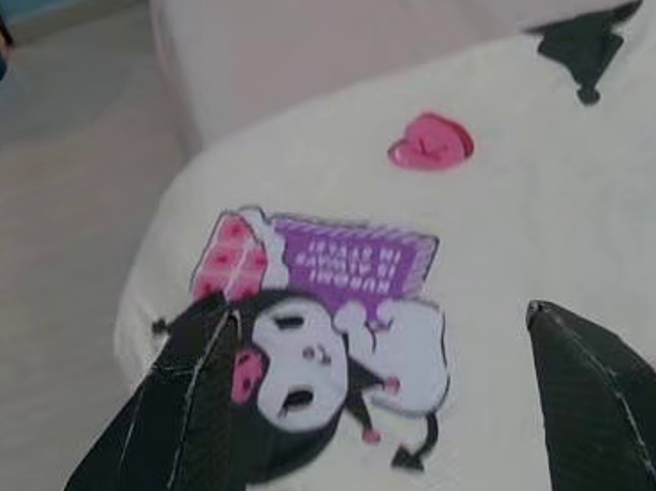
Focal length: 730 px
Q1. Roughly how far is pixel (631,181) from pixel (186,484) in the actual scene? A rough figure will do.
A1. Roughly 54 centimeters

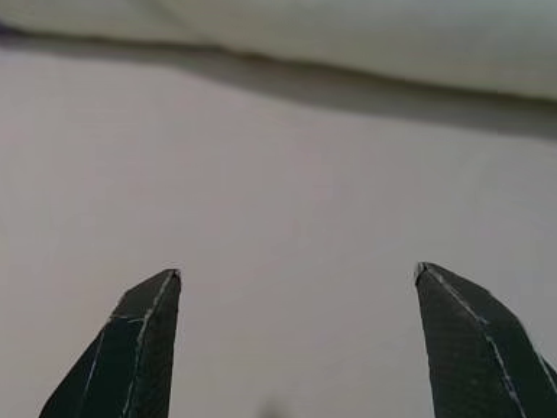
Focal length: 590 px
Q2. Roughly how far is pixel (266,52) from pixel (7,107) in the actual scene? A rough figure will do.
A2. Roughly 11 centimeters

